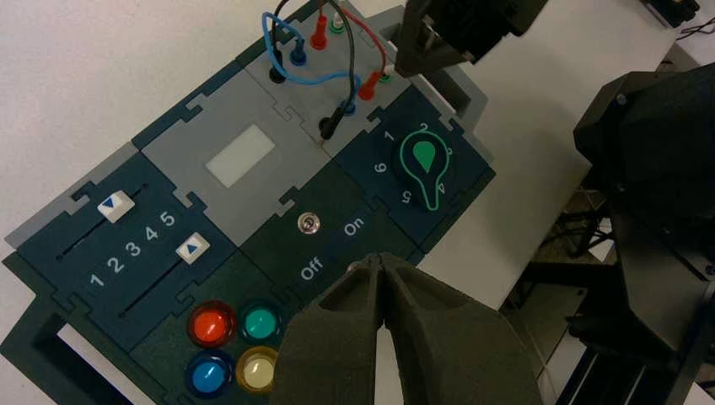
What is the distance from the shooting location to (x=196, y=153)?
0.27 meters

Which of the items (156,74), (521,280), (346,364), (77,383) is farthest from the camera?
(521,280)

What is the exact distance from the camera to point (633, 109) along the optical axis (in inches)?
12.81

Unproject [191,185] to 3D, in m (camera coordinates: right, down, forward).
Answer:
(-0.121, -0.014, 0.269)

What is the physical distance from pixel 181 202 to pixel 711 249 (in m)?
0.48

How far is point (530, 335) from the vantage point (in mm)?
558

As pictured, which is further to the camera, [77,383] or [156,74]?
[156,74]

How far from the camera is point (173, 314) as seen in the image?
10.07 inches

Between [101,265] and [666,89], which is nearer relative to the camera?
[101,265]

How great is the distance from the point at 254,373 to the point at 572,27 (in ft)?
1.80

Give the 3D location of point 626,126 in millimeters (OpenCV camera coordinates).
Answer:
(237, -69, 318)

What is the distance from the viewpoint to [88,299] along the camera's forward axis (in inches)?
9.62

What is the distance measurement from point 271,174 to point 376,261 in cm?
17.7

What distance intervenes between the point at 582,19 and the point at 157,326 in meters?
0.60

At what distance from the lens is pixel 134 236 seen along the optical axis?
0.838ft

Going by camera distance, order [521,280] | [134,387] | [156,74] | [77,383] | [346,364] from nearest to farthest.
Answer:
[346,364], [77,383], [134,387], [156,74], [521,280]

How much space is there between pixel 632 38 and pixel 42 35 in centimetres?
69.6

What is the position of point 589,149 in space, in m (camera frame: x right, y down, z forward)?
(0.221, -0.051, 0.344)

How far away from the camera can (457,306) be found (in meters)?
0.09

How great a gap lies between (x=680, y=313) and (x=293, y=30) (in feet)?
1.39

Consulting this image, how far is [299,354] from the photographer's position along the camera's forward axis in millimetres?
71

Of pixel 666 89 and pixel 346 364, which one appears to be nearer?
pixel 346 364

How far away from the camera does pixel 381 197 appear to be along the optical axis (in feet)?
0.98
